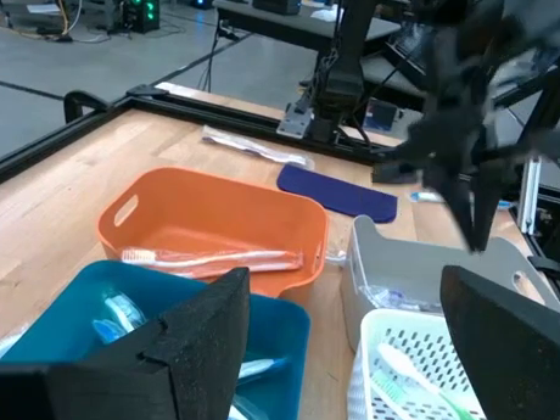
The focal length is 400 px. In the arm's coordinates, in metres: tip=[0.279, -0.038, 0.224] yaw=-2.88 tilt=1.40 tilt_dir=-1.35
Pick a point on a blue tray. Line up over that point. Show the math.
Blue tray: at (59, 340)
Going straight down, the gripper lands: below the image
Offset right in the image ≈ -0.152 m
Offset up in the image ≈ 0.113 m
Image right, in the arm's axes = (cos(yaw), sin(yaw)) = (cos(-2.88), sin(-2.88)) = (-0.966, -0.259)
Image up, in the arm's axes = (-sin(yaw), cos(yaw)) = (0.259, -0.966)
Move = offset right × image right + offset up × image up = -0.152 × (-0.966, -0.259) + 0.113 × (0.259, -0.966) = (0.176, -0.070) m
Target = tip + move = (0.279, -0.038) + (0.176, -0.070) = (0.455, -0.108) m
Length of the move = √(0.176² + (-0.070)²) = 0.189 m
Lined up to begin with (within 0.02 m)? 0.189 ≥ 0.02, so no
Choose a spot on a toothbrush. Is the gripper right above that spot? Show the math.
Toothbrush: at (397, 359)
Going straight down, the gripper lands: below the image
Offset right in the image ≈ 0.095 m
Offset up in the image ≈ 0.114 m
Image right, in the arm's axes = (cos(yaw), sin(yaw)) = (cos(-2.88), sin(-2.88)) = (-0.966, -0.259)
Image up, in the arm's axes = (-sin(yaw), cos(yaw)) = (0.259, -0.966)
Move = offset right × image right + offset up × image up = 0.095 × (-0.966, -0.259) + 0.114 × (0.259, -0.966) = (-0.062, -0.135) m
Target = tip + move = (0.279, -0.038) + (-0.062, -0.135) = (0.217, -0.173) m
Length of the move = √((-0.062)² + (-0.135)²) = 0.149 m
Lined up (within 0.02 m)? 0.149 ≥ 0.02, so no
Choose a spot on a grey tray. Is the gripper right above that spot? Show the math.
Grey tray: at (399, 266)
Going straight down, the gripper lands: below the image
Offset right in the image ≈ 0.142 m
Offset up in the image ≈ 0.281 m
Image right, in the arm's axes = (cos(yaw), sin(yaw)) = (cos(-2.88), sin(-2.88)) = (-0.966, -0.259)
Image up, in the arm's axes = (-sin(yaw), cos(yaw)) = (0.259, -0.966)
Move = offset right × image right + offset up × image up = 0.142 × (-0.966, -0.259) + 0.281 × (0.259, -0.966) = (-0.064, -0.308) m
Target = tip + move = (0.279, -0.038) + (-0.064, -0.308) = (0.215, -0.346) m
Length of the move = √((-0.064)² + (-0.308)²) = 0.315 m
Lined up (within 0.02 m)? 0.315 ≥ 0.02, so no
